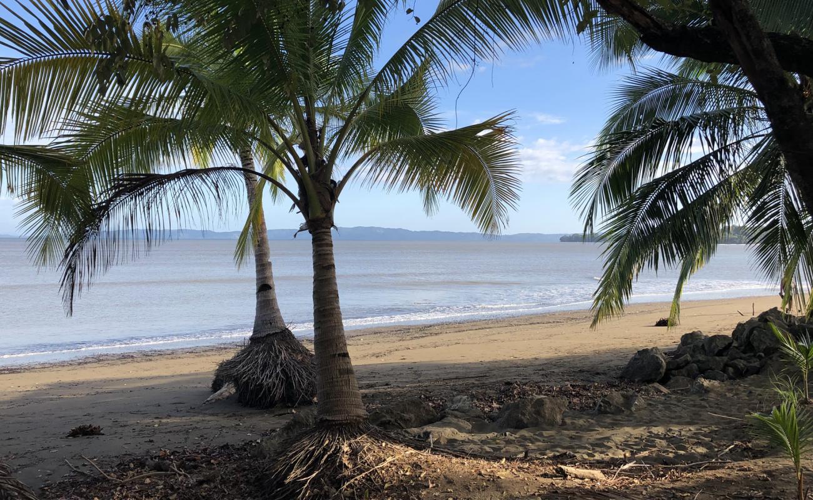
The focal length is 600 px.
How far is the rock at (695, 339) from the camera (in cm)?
923.4
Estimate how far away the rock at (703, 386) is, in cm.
687.9
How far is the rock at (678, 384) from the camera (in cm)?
737.9
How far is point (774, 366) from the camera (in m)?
7.60
